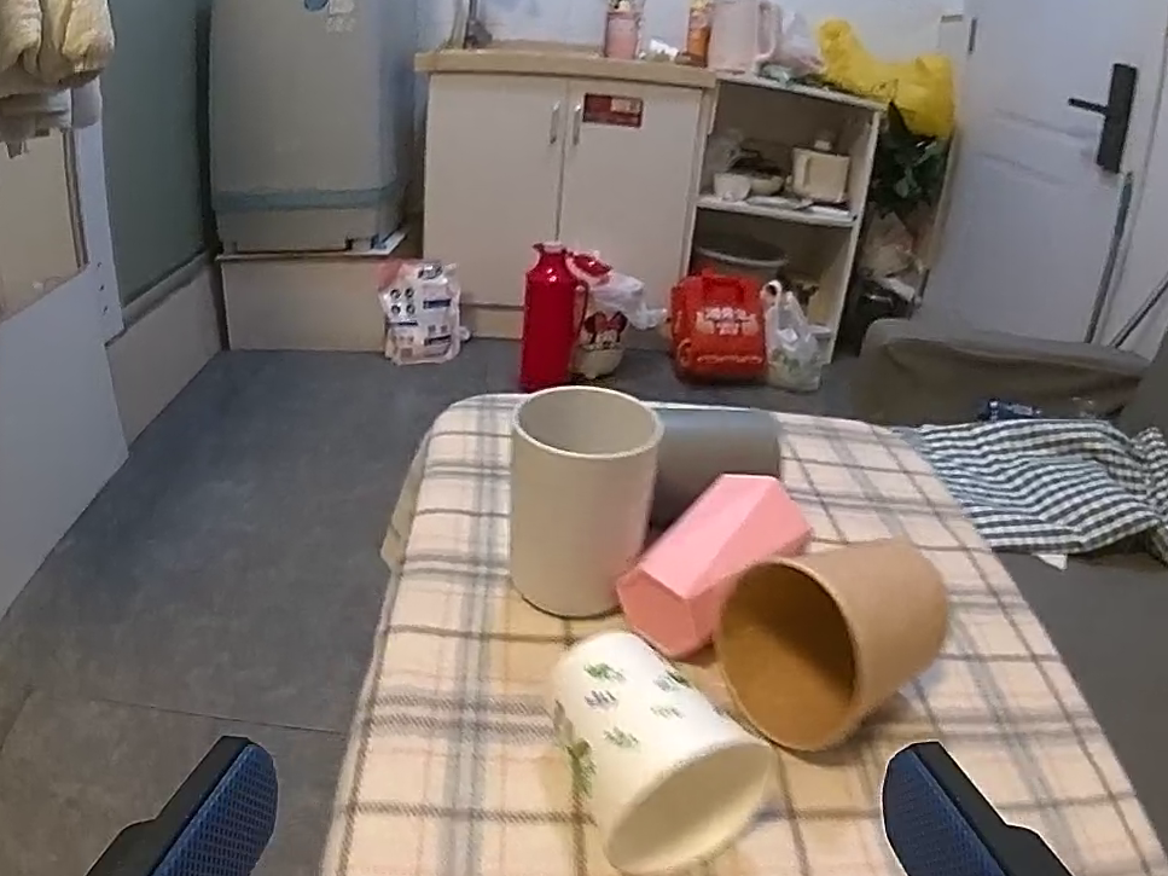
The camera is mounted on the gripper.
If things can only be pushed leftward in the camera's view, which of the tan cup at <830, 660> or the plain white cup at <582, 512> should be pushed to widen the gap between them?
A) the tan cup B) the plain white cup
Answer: B)
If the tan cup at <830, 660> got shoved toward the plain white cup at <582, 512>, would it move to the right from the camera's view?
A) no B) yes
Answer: A)
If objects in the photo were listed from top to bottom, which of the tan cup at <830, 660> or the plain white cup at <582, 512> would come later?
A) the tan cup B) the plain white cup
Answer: A)
